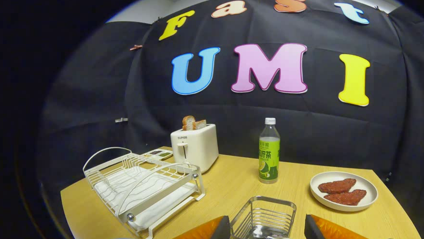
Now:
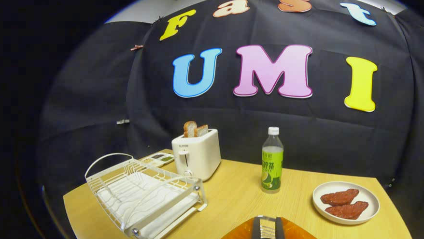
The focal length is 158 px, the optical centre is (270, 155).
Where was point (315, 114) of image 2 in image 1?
[310, 109]
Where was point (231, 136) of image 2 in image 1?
[229, 132]
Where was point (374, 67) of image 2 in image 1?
[367, 63]
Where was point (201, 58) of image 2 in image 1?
[200, 57]
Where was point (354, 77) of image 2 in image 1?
[348, 73]
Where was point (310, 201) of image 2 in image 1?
[308, 190]
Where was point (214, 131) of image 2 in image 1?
[212, 125]
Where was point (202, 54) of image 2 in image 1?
[200, 53]
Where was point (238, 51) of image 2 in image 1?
[236, 49]
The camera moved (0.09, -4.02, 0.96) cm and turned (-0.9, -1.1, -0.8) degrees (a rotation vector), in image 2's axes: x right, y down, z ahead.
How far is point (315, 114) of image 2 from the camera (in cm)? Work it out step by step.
In image 1: (310, 109)
Lens distortion: too large to triangulate
Depth by eye ≈ 63.4 cm
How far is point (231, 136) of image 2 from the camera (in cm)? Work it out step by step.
In image 1: (229, 132)
Lens distortion: small
Corrected for the turn = (229, 132) rotated by (0.9, 1.1, 0.8) degrees = (232, 129)
Shift in y = 129 - 136 = -7 px, too small to triangulate
Depth by eye ≈ 72.9 cm
